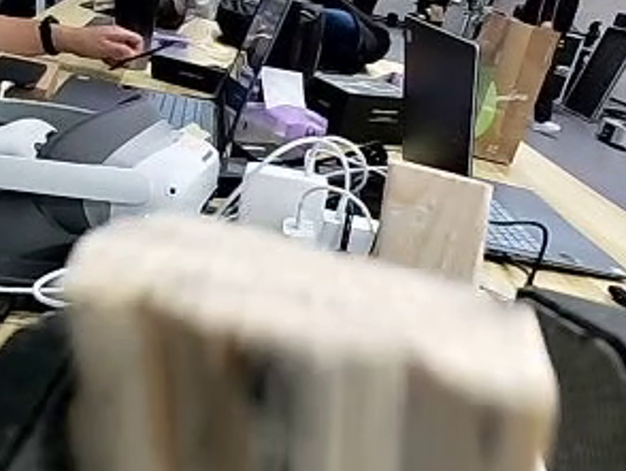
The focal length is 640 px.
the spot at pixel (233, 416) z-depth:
6 centimeters
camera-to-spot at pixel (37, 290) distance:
50 centimeters
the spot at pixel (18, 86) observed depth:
105 centimeters
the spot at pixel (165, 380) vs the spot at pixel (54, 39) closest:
the spot at pixel (165, 380)
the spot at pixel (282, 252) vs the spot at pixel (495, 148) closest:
the spot at pixel (282, 252)
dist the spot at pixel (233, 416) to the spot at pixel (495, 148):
128 centimeters
